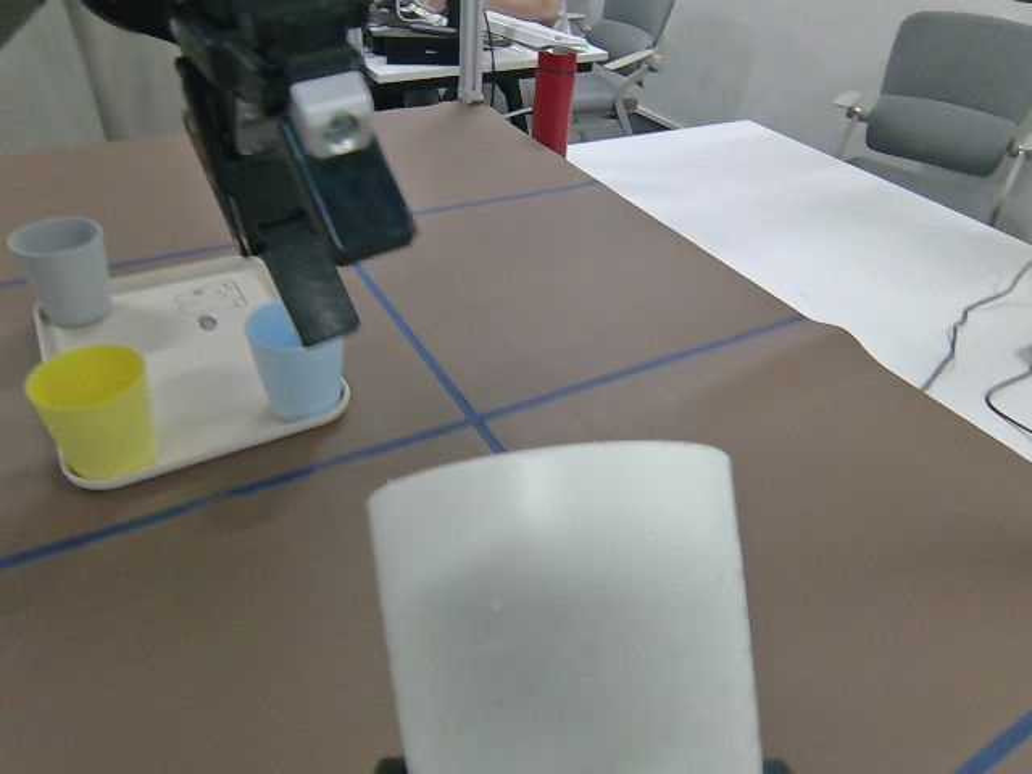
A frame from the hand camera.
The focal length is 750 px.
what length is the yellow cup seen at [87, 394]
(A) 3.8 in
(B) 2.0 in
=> (A)
